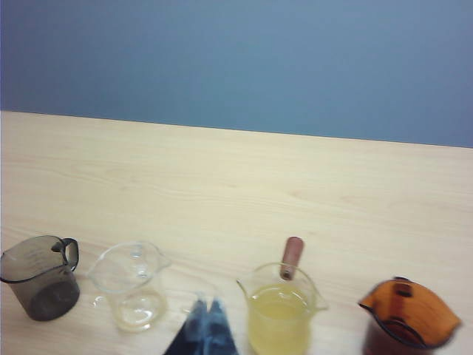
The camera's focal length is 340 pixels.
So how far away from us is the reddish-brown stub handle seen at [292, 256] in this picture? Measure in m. 0.324 meters
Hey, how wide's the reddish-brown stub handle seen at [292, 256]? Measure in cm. 1.7 centimeters
